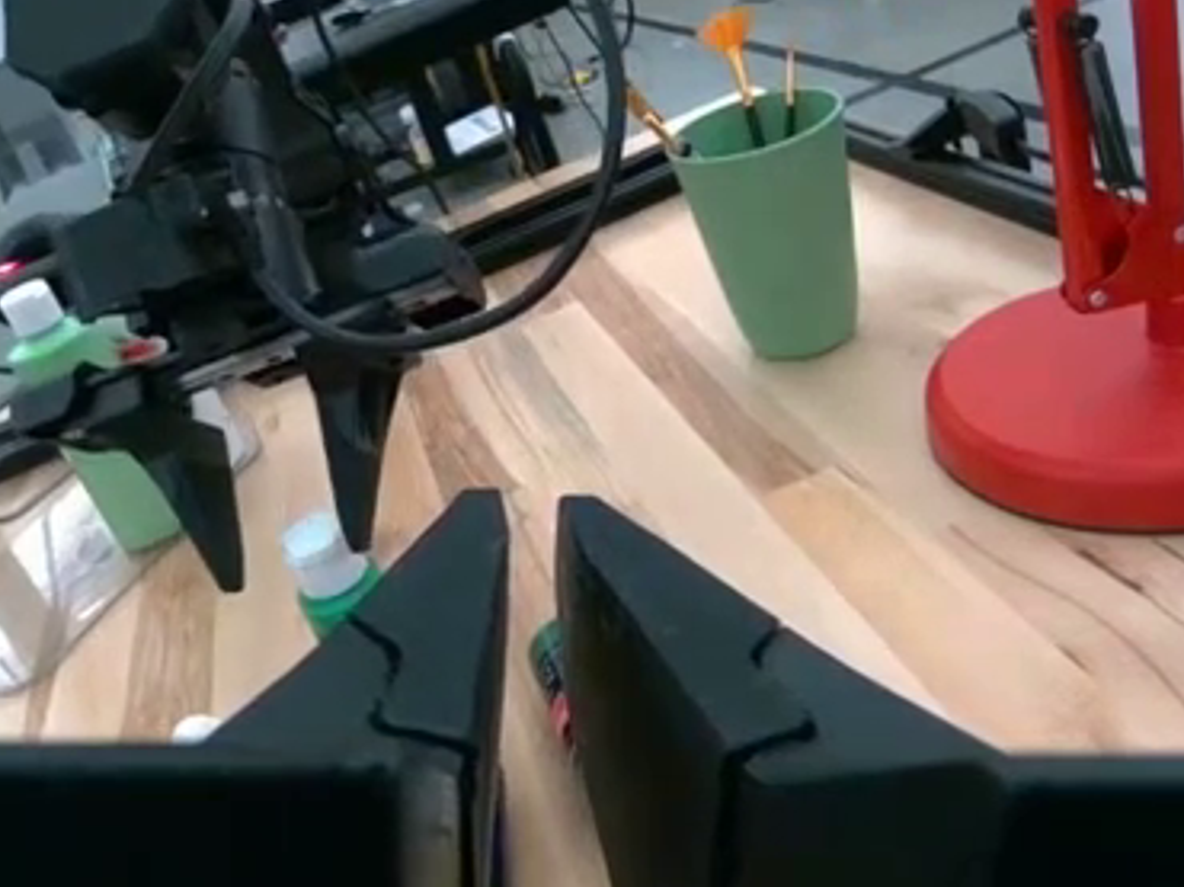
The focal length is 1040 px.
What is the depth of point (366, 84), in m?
1.200
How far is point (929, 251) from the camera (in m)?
0.595
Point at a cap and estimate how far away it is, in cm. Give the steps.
Location: (324, 565)
Edge pixels: (304, 517), (341, 592)
Size in the image = √((341 − 304)² + (592 − 517)²) = 84 px
True size ≈ 3.0 cm
Depth = focal length × true size / size in the image = 1040 × 3.0 / 84 = 37.1 cm
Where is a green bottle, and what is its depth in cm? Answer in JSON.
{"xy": [27, 299], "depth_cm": 56.0}
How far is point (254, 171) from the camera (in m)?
0.355
